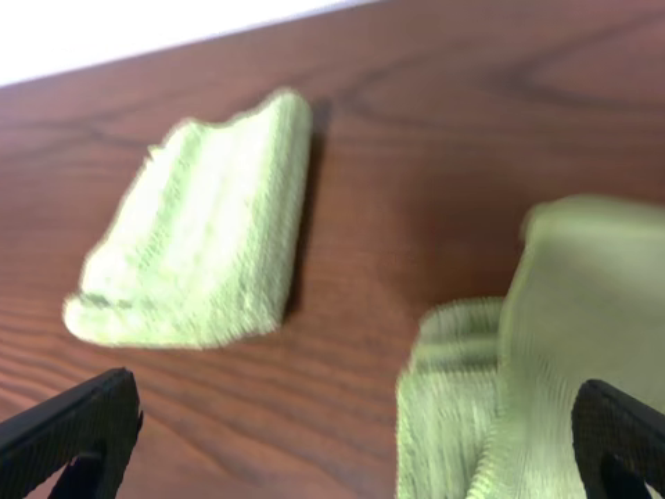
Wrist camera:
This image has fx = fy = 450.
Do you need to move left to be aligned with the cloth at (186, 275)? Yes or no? Yes.
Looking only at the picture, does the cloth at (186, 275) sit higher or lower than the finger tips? Higher.
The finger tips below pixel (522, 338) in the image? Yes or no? Yes.
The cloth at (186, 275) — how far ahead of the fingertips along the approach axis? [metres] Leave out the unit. 0.167
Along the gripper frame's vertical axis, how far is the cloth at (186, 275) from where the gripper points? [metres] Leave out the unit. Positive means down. 0.057
